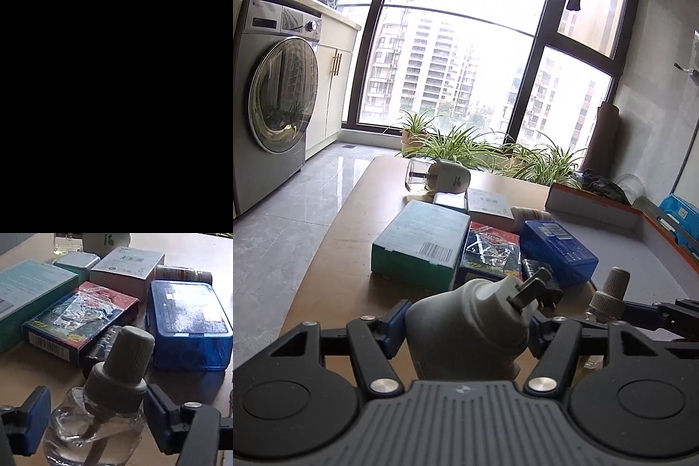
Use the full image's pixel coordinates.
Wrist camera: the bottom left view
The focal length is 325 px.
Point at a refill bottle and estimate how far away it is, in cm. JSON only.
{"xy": [97, 427], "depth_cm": 12.0}
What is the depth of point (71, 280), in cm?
29.0
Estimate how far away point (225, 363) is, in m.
0.218
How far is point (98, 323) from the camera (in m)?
0.248
